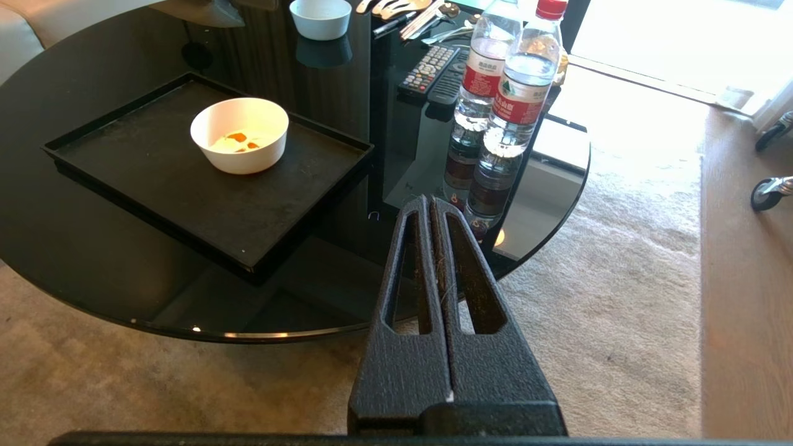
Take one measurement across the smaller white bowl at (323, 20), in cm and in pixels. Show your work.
True size ≈ 10.5 cm
Endpoints: (293, 20), (349, 20)
Apparent size = 349 - 293 = 56 px
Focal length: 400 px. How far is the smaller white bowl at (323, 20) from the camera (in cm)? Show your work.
Distance = focal length * true size / apparent size = 400 * 10.5 / 56 = 75.0 cm
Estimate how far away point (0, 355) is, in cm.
76.3
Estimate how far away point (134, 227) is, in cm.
44.8
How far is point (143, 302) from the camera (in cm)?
39.1
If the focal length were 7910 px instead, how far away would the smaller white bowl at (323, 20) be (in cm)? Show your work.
Distance = focal length * true size / apparent size = 7910 * 10.5 / 56 = 1483.1 cm
